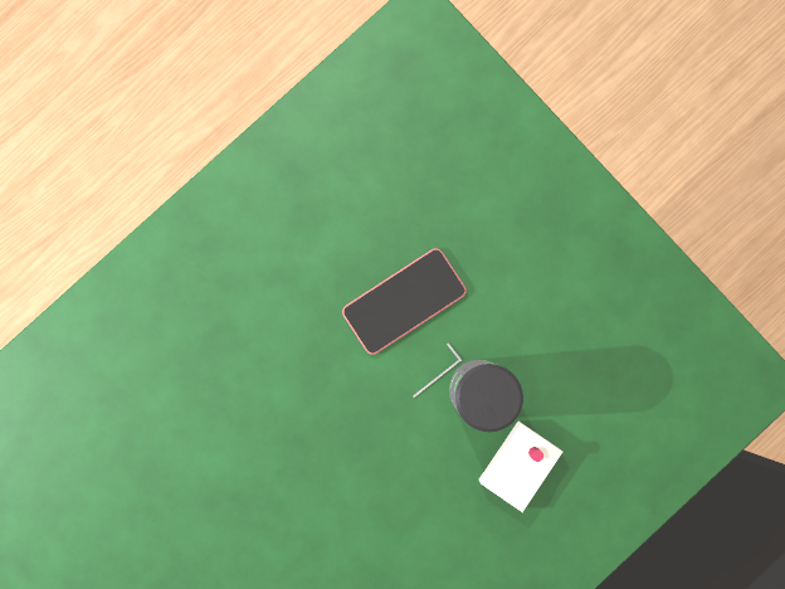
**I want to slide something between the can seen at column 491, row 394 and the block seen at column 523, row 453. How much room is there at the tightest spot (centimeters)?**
2.5cm

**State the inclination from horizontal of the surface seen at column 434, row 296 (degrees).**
0 degrees

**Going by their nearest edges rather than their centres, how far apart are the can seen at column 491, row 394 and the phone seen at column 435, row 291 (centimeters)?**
6.9cm

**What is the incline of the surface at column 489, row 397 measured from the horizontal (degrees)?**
0 degrees

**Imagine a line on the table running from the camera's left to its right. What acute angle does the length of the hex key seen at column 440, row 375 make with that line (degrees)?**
38 degrees

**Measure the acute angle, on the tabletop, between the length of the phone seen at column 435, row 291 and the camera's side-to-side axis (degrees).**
33 degrees

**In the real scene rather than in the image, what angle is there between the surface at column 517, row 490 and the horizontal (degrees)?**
0 degrees

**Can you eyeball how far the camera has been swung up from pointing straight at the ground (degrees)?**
3 degrees

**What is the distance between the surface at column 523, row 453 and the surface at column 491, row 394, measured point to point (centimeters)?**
12.7cm

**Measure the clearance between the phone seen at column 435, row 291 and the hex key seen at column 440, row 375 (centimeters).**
3.8cm

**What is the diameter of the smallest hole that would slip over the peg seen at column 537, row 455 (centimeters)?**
1.4cm

